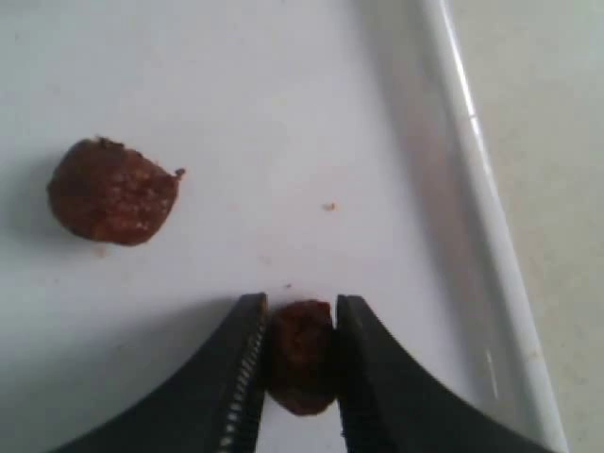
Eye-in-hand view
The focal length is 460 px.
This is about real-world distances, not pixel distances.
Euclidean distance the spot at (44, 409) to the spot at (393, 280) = 9.8cm
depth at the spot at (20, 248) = 11.6cm
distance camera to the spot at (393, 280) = 13.1cm
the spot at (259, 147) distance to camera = 12.1cm
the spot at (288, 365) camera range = 10.8cm
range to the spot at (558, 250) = 13.9cm
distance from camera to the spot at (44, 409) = 12.2cm
